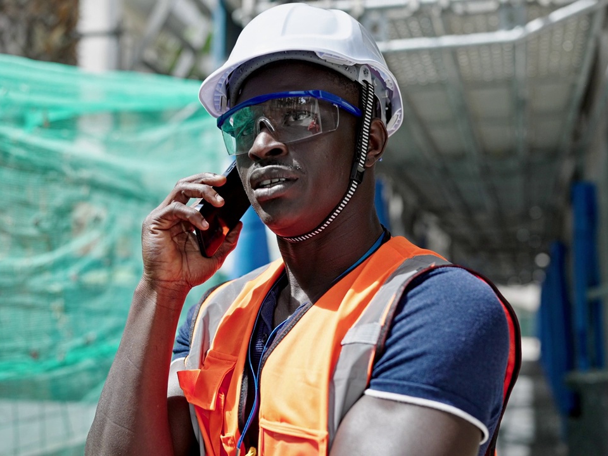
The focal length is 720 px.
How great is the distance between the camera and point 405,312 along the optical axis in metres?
1.41

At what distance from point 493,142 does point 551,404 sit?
311 inches

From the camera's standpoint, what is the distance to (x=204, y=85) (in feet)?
6.35

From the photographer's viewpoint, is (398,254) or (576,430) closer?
(398,254)

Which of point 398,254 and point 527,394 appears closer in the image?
point 398,254

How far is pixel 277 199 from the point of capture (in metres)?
1.67

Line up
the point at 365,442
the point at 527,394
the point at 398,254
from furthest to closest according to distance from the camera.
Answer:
the point at 527,394, the point at 398,254, the point at 365,442

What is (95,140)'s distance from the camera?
420cm

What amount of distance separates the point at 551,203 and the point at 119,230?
1086 centimetres

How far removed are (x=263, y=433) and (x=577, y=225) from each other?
272 inches

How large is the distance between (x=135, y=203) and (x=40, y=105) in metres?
0.80

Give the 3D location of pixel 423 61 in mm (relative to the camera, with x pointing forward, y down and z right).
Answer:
(6148, -1434, 1026)

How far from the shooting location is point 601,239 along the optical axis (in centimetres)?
808

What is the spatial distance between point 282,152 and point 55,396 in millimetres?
2603

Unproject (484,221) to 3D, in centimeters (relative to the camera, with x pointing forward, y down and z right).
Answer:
(1561, -15, 394)

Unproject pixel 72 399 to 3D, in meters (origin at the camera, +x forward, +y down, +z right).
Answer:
(3.82, 0.91, -1.23)

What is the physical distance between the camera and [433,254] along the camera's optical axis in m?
1.61

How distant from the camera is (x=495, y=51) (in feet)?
19.4

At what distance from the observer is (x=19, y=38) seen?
6529mm

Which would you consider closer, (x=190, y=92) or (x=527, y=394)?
(x=190, y=92)

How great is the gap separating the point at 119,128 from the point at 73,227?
75cm

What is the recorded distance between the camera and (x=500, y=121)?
8.36 metres

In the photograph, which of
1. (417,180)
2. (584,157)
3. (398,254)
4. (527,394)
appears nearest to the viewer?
(398,254)
